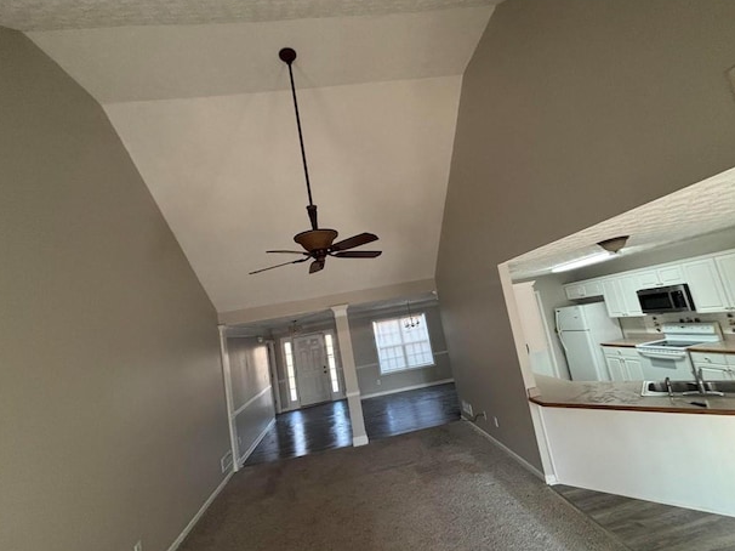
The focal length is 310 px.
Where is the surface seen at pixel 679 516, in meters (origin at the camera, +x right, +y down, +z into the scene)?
(2.36, 1.82, 2.23)

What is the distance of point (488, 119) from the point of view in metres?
2.71

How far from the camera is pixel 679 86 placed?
1342 mm

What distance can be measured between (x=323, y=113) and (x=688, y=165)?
278 centimetres

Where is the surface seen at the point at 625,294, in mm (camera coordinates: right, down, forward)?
(4082, 307, 4756)

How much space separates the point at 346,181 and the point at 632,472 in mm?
3902

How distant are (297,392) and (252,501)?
17.0 ft

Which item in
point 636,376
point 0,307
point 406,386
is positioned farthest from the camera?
point 406,386

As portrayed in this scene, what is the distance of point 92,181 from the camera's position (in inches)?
99.9

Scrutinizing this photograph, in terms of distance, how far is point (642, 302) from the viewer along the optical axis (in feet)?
14.6

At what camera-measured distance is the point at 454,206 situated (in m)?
3.91

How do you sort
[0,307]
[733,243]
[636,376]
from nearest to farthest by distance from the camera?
[0,307] → [733,243] → [636,376]

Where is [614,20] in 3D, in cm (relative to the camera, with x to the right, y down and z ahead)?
(123, -127, 153)

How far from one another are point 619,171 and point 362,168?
8.00 ft

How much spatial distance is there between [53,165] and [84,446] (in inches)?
75.8

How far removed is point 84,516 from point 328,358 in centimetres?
716

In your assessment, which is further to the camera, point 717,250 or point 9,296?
point 717,250

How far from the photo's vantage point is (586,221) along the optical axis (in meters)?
2.06

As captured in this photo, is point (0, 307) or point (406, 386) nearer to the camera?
point (0, 307)

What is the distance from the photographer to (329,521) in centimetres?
295

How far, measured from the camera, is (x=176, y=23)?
82.2 inches

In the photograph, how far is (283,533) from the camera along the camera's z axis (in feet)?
9.46
